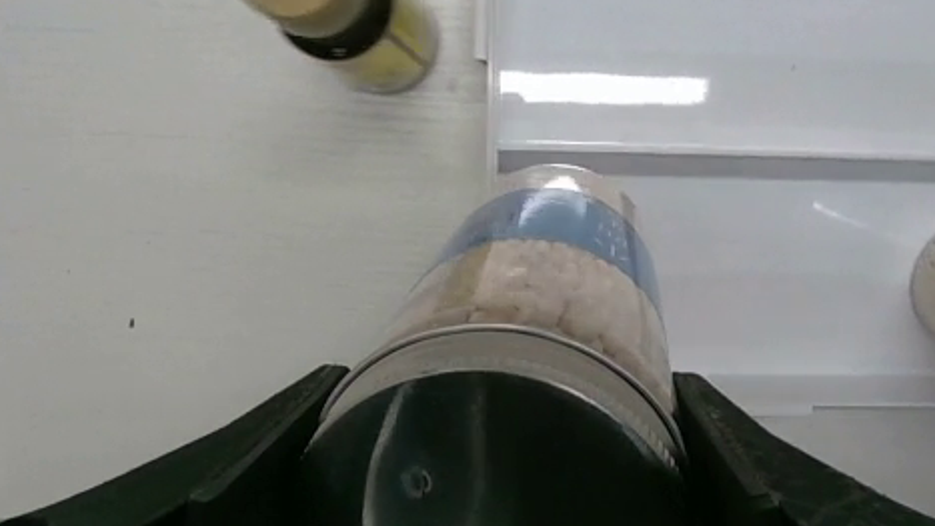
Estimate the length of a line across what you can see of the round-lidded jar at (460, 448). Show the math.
Real span: about 5.4 cm
Edges: (302, 473), (670, 416)
Span in pixels = sqrt((670 - 302)^2 + (473 - 416)^2) = 372 px
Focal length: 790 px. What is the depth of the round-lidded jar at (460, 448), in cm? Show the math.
Depth = focal length * real span / span in pixels = 790 * 5.4 / 372 = 11.5 cm
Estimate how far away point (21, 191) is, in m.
0.333
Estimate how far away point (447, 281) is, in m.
0.144
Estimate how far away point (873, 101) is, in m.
0.334
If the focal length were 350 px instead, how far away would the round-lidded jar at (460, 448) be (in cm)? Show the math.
Depth = focal length * real span / span in pixels = 350 * 5.4 / 372 = 5.1 cm
